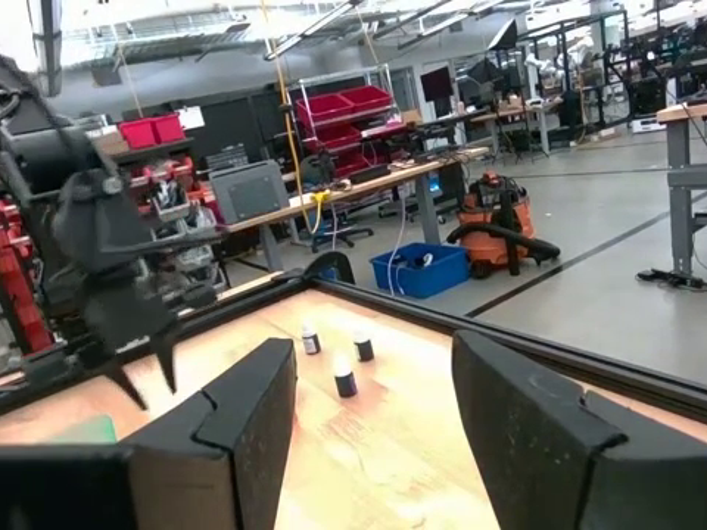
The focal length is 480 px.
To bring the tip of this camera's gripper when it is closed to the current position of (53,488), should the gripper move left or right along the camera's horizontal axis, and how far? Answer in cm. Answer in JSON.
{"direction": "left", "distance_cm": 2.7}

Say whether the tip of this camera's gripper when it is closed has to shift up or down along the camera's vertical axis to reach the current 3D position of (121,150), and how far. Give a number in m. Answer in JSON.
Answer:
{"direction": "up", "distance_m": 0.564}

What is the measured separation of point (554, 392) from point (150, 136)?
8.197 feet

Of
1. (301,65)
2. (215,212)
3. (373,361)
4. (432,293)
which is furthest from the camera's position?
(301,65)

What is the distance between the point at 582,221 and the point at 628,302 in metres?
1.52

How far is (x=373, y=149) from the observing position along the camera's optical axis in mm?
4322

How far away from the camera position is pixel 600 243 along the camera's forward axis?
3123 millimetres

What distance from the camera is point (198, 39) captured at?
186.17 inches

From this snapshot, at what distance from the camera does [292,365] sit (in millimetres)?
91

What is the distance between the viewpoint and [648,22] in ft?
16.40

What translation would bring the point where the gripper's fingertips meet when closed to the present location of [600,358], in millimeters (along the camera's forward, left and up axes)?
(301, -203, -60)

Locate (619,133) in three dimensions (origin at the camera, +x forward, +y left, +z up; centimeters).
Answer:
(609.7, -332.3, 165.5)

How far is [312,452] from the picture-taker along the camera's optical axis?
1.323 feet

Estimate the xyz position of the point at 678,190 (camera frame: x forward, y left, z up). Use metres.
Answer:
(2.379, -1.578, 0.363)

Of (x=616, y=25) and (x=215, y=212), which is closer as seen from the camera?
(x=215, y=212)

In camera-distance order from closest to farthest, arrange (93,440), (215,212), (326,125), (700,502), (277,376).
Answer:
(700,502) → (277,376) → (93,440) → (215,212) → (326,125)

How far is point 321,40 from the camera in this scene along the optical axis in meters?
5.11

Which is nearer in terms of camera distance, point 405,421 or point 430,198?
point 405,421

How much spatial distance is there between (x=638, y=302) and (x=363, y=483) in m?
2.32

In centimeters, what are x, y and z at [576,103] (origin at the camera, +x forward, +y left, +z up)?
(555.0, -254.5, 184.9)

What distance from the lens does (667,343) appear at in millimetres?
1893

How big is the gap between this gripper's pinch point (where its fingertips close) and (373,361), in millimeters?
433

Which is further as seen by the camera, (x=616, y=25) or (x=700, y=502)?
(x=616, y=25)

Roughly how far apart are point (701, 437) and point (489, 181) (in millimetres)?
2728

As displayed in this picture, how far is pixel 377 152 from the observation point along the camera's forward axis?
4304mm

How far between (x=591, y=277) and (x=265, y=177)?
1.85m

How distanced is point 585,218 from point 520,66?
249.5 centimetres
